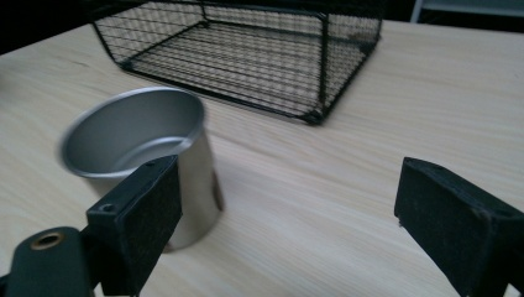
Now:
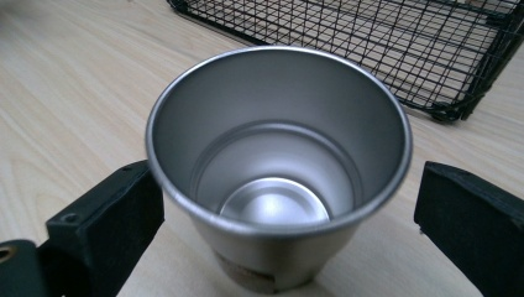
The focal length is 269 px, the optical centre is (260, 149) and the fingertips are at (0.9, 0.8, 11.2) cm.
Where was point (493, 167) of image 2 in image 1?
[342, 150]
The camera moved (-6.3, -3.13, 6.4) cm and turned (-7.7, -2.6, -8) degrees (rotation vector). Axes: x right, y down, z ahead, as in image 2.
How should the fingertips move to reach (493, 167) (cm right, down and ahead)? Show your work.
Same point in image 1: (342, 150)
Lens distortion: small
Corrected for the turn = (342, 150) rotated by (7.7, 2.6, 8) degrees = (358, 126)
Shift in x = 358 - 493 = -135 px
Pixels from centre = 358 - 260 = 98 px
Depth = (focal length * move right - pixels from centre * move ahead) / shift = (269 * (-6.3) - 98 * 6.4) / (-135) = (-1694.7 - 627.2) / (-135) = -2321.9 / (-135) = 17.2 cm
Right of the camera ~ 15.1 cm
Down from the camera ~ 1.2 cm
Offset = (right, down, depth) - fingertips = (15.1, 1.2, 17.2) - (0.9, 0.8, 11.2) = (14.2, 0.4, 6.0) cm
Between the fingers? no
